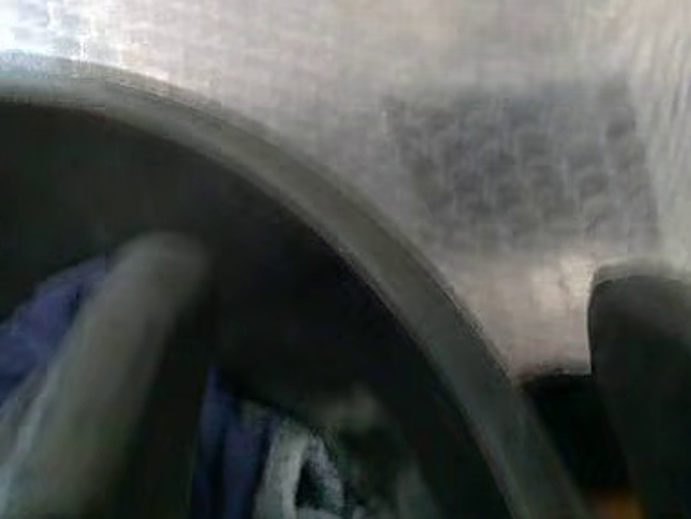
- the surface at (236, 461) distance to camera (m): 0.205
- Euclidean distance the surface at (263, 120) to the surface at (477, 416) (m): 0.089
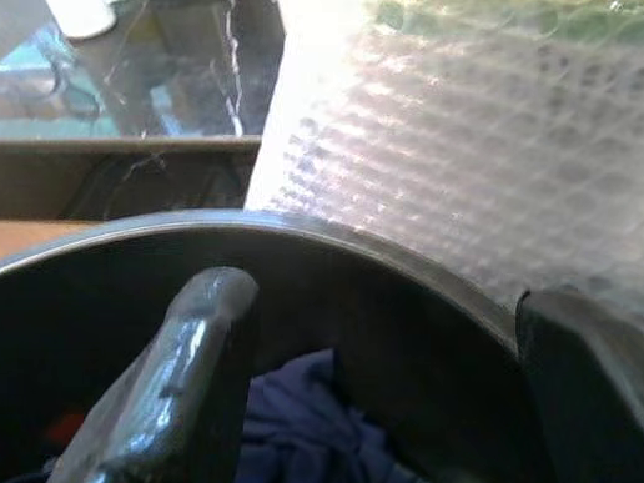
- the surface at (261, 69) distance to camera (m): 0.441
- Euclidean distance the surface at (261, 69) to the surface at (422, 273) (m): 0.328
